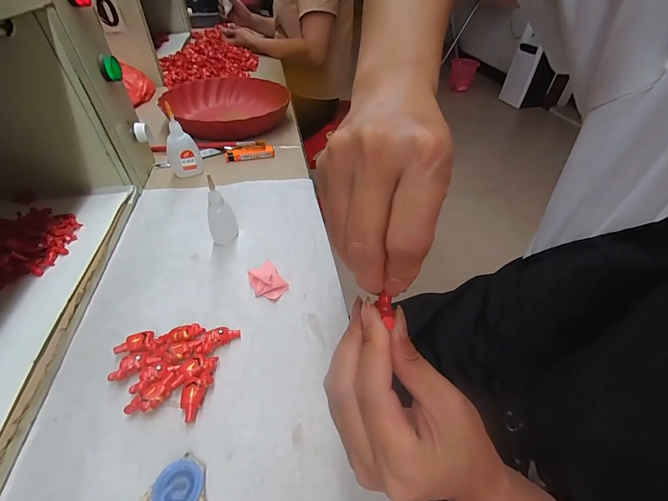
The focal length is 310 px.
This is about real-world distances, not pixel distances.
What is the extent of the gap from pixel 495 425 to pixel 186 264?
0.338m

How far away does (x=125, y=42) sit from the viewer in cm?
70.3

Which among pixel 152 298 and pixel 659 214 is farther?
pixel 152 298

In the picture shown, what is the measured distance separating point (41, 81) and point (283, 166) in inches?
12.01

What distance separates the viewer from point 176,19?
1.080 metres

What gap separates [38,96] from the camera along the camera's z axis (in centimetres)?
33.5

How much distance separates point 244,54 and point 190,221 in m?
0.777

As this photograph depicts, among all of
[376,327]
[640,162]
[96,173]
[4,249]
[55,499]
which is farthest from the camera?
[96,173]

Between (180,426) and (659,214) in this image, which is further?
(180,426)

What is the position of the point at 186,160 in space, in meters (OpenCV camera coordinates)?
(-0.222, -0.136, 0.467)

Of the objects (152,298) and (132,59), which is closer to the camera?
(152,298)

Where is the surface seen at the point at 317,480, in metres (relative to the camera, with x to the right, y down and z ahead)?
(-0.011, 0.157, 0.212)

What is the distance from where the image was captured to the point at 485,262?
78.89 inches

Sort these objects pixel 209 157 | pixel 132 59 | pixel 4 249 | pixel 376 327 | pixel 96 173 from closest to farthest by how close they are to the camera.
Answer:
pixel 376 327
pixel 4 249
pixel 96 173
pixel 209 157
pixel 132 59

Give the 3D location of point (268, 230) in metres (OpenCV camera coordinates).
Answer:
(-0.085, -0.026, 0.398)

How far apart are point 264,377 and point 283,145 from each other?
0.428 metres

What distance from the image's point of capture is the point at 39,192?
0.396 m

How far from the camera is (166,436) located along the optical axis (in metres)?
0.228

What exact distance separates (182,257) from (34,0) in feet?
0.856

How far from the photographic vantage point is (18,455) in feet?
0.698

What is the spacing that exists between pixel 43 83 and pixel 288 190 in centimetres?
28.7

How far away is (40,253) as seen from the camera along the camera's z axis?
31.6 cm

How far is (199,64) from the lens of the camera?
814 mm
